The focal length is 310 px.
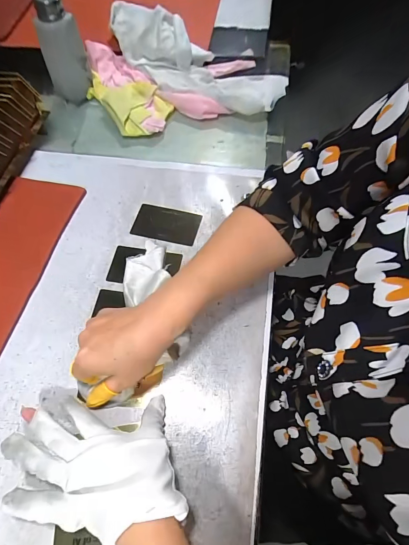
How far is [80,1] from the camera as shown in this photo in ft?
2.469

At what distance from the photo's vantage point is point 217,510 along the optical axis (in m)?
0.241

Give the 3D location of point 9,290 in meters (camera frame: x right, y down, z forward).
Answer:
(-0.234, 0.023, 0.352)

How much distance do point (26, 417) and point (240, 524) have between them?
0.212 m

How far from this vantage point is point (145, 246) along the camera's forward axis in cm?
39.2

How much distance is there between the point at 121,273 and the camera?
0.371 metres

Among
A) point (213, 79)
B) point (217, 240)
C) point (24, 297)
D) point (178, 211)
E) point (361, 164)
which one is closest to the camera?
point (361, 164)

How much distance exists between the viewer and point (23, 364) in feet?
1.008

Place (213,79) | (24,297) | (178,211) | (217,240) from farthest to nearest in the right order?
1. (213,79)
2. (178,211)
3. (24,297)
4. (217,240)

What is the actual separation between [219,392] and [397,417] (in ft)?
0.568

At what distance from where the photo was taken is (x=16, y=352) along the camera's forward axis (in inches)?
12.38

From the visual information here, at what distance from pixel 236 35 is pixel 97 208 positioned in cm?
41.5

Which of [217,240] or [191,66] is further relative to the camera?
[191,66]

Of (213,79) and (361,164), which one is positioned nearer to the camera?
(361,164)

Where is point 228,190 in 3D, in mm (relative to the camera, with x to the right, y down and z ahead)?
(30, -107, 446)

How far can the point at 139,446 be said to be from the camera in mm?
230

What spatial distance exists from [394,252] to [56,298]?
330mm

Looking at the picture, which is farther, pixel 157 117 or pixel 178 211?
pixel 157 117

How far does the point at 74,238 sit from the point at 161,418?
0.255 m

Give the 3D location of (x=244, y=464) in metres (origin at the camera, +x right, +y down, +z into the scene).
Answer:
(0.035, 0.174, 0.258)

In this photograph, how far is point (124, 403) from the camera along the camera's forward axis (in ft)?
0.948

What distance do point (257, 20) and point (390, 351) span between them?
654mm

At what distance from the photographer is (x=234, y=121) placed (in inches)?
20.91
